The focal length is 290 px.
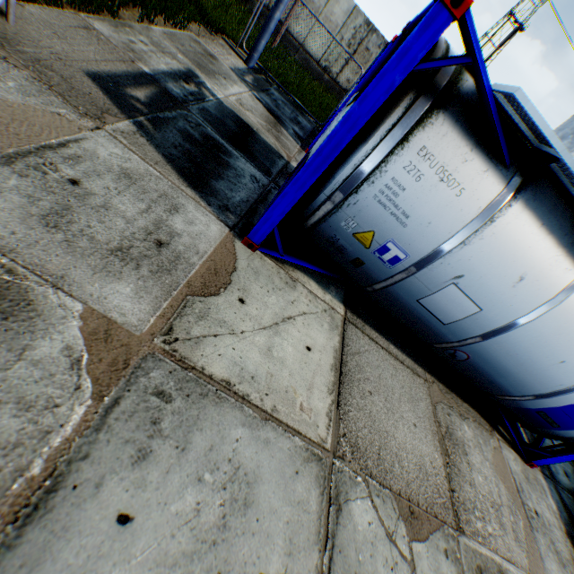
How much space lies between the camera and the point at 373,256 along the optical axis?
143 inches

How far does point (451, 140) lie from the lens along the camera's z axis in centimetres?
285

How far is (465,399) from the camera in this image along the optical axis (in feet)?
17.8

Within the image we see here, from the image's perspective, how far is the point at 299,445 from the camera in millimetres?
2670

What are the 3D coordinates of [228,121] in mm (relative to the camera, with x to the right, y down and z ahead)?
(-1183, -3333, 5781)

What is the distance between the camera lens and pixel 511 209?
3105 mm

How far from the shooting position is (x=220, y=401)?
7.98 ft

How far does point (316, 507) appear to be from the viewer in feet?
8.00

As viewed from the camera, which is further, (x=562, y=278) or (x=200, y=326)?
(x=562, y=278)

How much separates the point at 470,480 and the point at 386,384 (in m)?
1.79

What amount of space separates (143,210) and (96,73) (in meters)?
2.49

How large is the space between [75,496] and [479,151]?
4.26 metres

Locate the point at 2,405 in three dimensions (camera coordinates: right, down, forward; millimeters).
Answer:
(-1615, 674, 1628)

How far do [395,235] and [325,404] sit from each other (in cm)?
209

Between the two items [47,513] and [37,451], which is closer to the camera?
[47,513]

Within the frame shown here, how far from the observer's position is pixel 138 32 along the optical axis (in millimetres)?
5488

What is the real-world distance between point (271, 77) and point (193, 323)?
10110 mm

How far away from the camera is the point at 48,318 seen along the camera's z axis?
2000 mm

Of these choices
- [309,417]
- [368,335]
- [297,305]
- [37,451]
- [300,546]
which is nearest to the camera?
[37,451]

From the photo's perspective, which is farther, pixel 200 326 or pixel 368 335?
pixel 368 335

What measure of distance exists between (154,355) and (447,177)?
3273 millimetres

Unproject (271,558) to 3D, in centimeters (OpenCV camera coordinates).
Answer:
(-11, 192, 203)

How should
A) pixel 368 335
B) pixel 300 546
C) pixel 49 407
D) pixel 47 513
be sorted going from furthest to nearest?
pixel 368 335 > pixel 300 546 > pixel 49 407 > pixel 47 513
